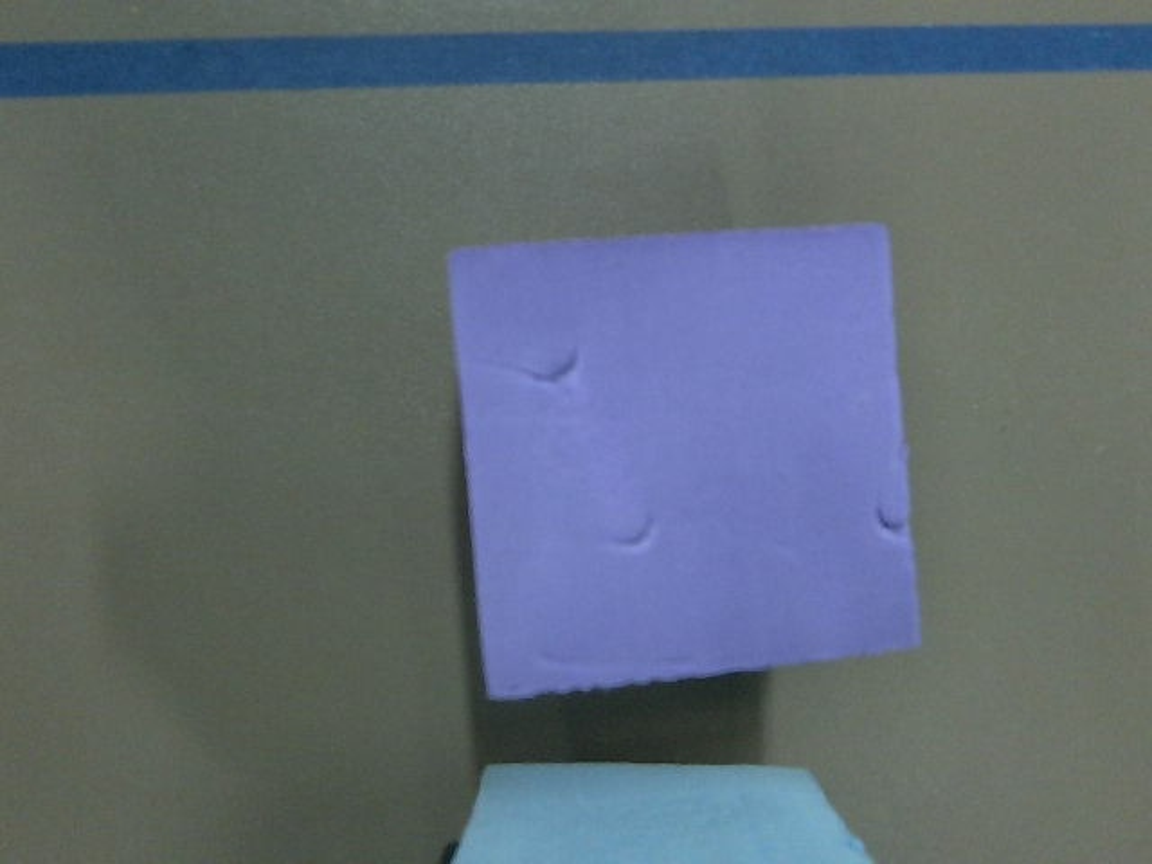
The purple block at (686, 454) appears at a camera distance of 11.2 cm.
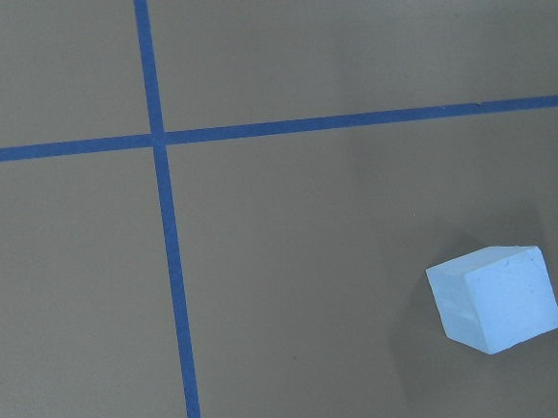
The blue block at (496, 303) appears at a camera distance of 31.5 cm.
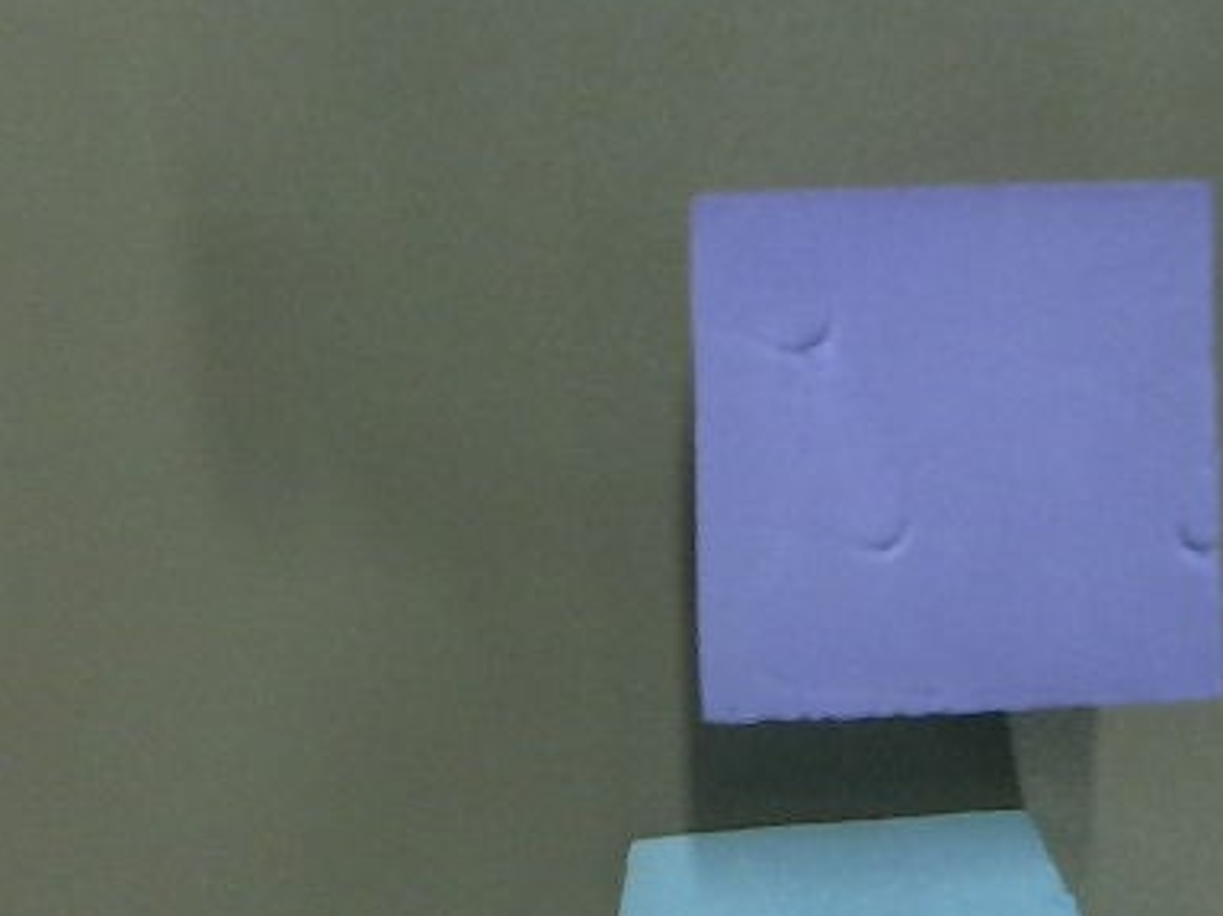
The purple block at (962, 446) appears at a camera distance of 16.9 cm.
